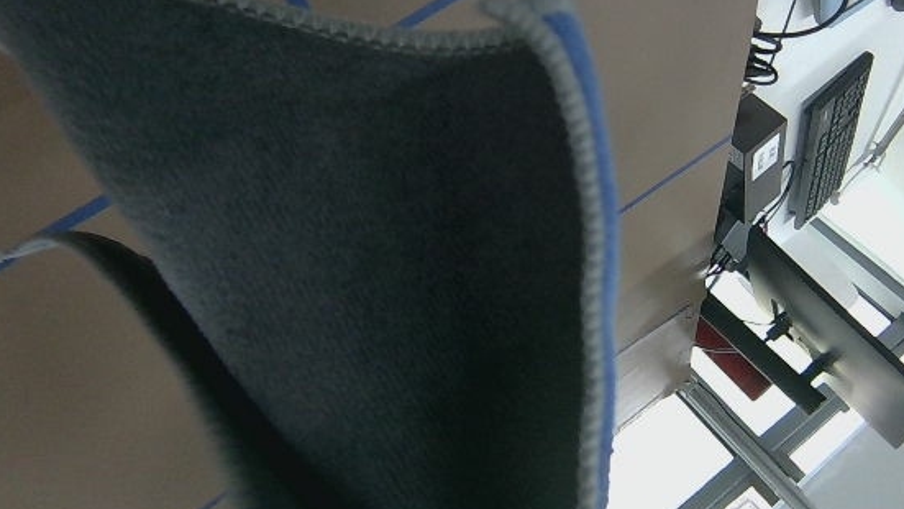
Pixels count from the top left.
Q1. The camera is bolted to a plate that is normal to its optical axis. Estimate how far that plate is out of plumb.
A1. 31 deg

